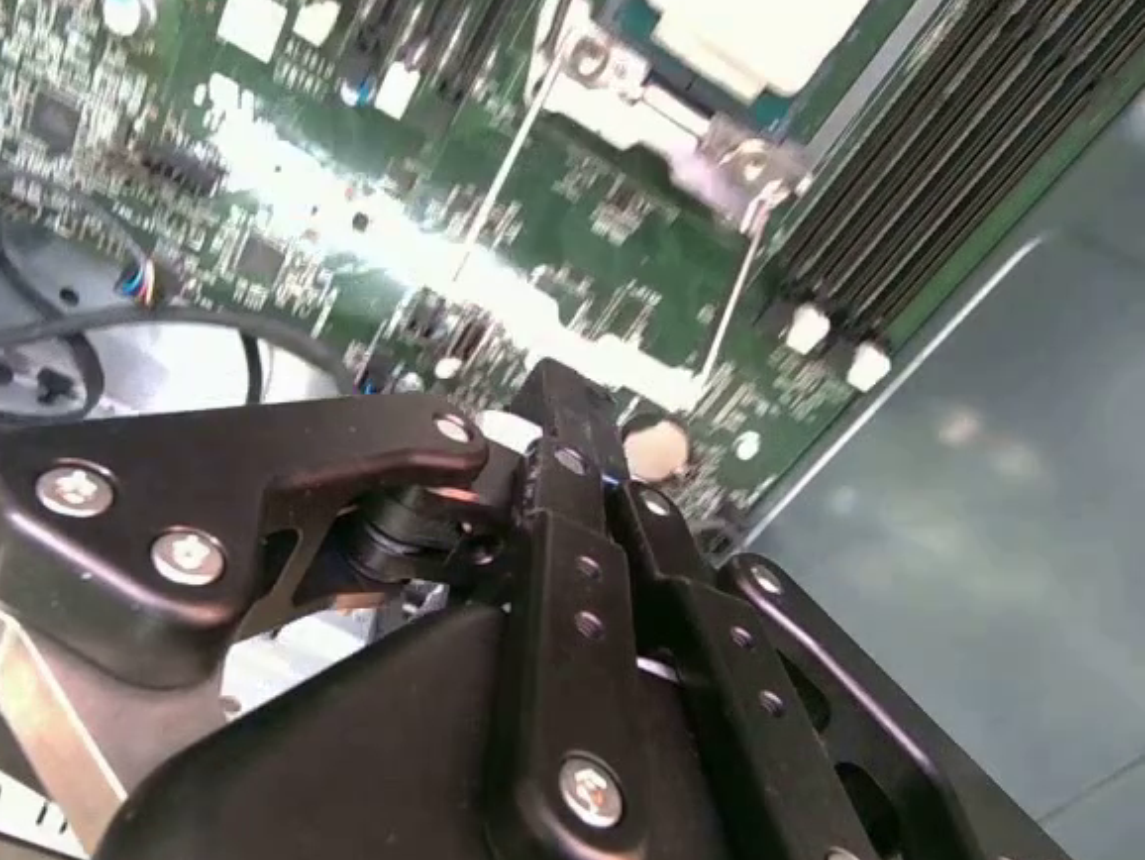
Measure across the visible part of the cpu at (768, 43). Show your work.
True size ≈ 4.1 cm
Endpoints: (652, 43), (838, 43)
Size in pixels = 838 - 652 = 186 px
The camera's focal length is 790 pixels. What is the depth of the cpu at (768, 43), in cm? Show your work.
Distance = focal length * true size / size in pixels = 790 * 4.1 / 186 = 17.4 cm
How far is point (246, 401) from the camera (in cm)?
23.4
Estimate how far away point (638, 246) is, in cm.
20.6
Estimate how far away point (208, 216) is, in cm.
20.7
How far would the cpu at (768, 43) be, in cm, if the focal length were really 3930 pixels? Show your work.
Distance = focal length * true size / size in pixels = 3930 * 4.1 / 186 = 86.6 cm
